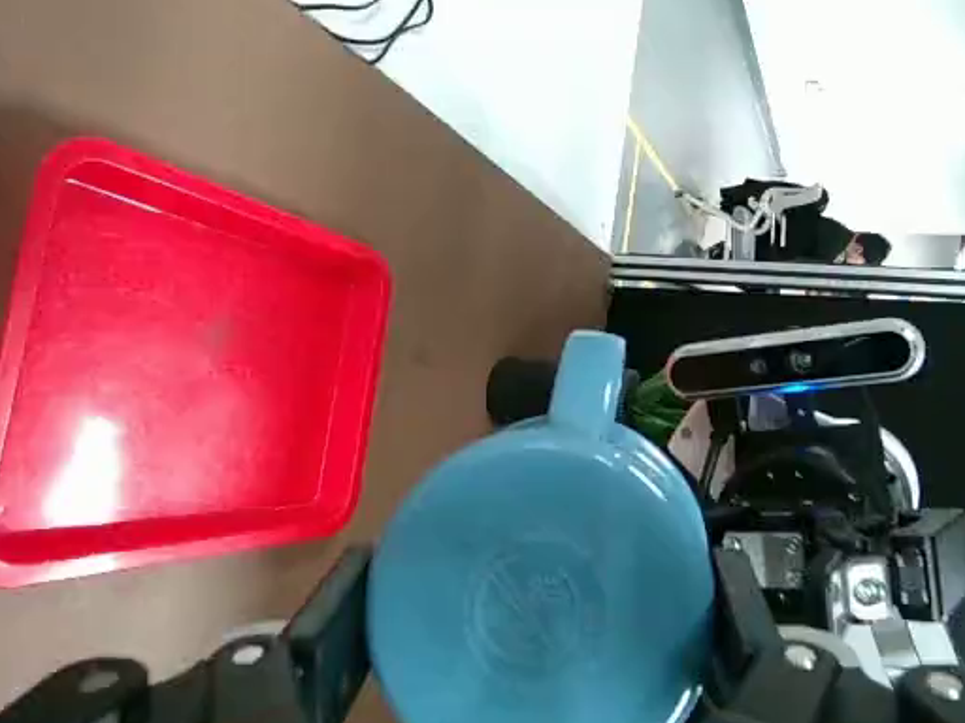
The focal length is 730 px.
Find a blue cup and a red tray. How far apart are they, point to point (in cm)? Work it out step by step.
Blue cup: pixel (539, 599), depth ≈ 12.6 cm
Red tray: pixel (183, 390), depth ≈ 53.3 cm
Offset across the image ≈ 28.8 cm
Depth offset = 53.3 - 12.6 = 40.7 cm
Straight-line distance = sqrt(offset across the image^2 + depth offset^2) = sqrt(28.8^2 + 40.7^2) = 49.9 cm
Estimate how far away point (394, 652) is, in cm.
12.8
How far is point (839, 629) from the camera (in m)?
0.222
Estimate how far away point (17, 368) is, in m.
0.410
